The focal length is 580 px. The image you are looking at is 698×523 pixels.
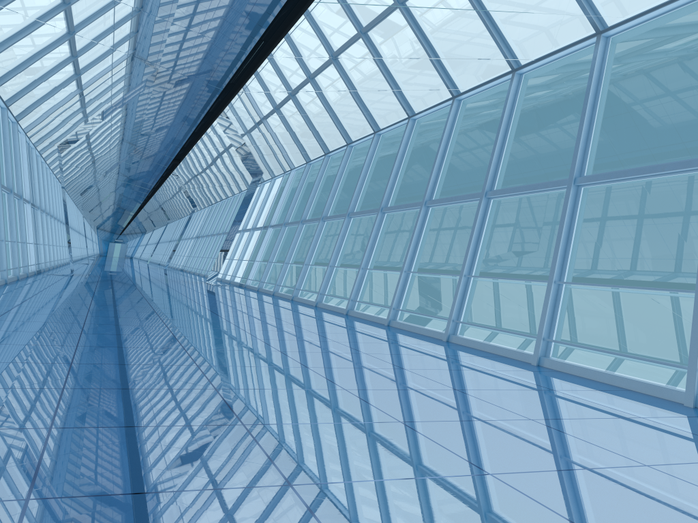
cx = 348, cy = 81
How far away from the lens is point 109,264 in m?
40.0

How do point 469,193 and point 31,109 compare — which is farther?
point 469,193

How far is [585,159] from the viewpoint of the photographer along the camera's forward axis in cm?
772

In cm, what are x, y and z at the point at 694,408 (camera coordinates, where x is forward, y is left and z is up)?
(483, -289, -274)

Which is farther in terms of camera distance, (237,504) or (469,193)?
(469,193)

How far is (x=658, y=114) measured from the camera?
2012 inches

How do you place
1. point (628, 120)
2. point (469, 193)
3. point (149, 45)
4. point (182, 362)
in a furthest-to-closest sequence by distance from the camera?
point (628, 120)
point (469, 193)
point (149, 45)
point (182, 362)

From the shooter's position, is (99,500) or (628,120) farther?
(628,120)

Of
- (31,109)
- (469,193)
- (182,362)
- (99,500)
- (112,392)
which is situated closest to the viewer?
(99,500)

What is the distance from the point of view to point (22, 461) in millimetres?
2496

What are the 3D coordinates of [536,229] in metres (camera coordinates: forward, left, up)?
(43.00, -13.99, -10.99)

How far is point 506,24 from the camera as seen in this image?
24.9 feet

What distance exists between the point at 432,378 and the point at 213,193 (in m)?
26.0

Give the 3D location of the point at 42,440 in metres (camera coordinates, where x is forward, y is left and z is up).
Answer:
(2.79, 1.48, -1.73)

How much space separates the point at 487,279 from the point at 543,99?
16610 mm

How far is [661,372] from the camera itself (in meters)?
44.3

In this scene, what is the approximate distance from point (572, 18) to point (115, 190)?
27.1 meters

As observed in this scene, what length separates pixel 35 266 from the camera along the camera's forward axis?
18695 mm

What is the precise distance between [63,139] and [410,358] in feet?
51.6

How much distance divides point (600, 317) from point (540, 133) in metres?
14.5

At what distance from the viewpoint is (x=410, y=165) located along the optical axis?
38.1 metres

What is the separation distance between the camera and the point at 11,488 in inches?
87.0

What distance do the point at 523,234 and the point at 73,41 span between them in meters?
39.0
